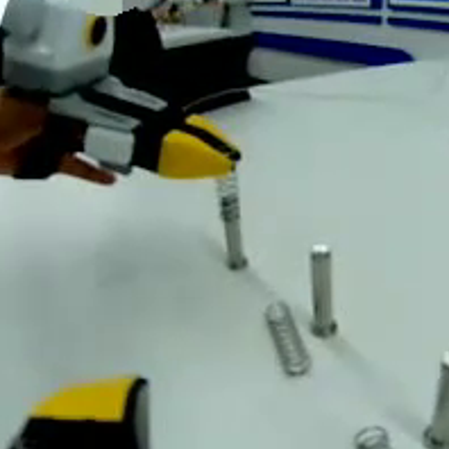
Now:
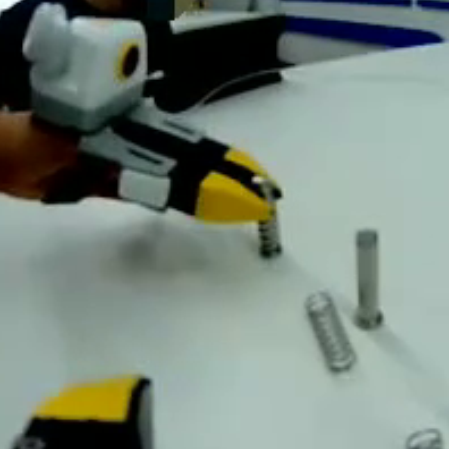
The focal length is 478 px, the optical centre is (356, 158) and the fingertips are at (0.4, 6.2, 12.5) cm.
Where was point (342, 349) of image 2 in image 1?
[298, 356]
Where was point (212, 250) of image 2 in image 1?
[180, 261]
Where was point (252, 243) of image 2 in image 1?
[219, 255]
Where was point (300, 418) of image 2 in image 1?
[260, 420]
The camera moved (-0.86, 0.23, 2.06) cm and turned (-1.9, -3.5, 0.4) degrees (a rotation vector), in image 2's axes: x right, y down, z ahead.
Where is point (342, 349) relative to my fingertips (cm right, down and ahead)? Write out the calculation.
Match in image 1: (298, 356)
Lens distortion: too large to triangulate
Estimated depth ≈ 22.9 cm
Right of the camera ≈ -0.7 cm
Down from the camera ≈ 9.7 cm
Offset = (right, down, depth) − fingertips = (-0.7, 9.7, 22.9) − (0.4, 6.2, 12.5) = (-1.1, 3.5, 10.4) cm
Between the fingers? no
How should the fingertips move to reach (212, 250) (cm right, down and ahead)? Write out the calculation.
Match in image 1: (180, 261)
Lens distortion: too large to triangulate
Estimated depth ≈ 33.0 cm
Right of the camera ≈ -10.5 cm
Down from the camera ≈ 6.6 cm
Offset = (right, down, depth) − fingertips = (-10.5, 6.6, 33.0) − (0.4, 6.2, 12.5) = (-10.9, 0.4, 20.5) cm
Between the fingers? no
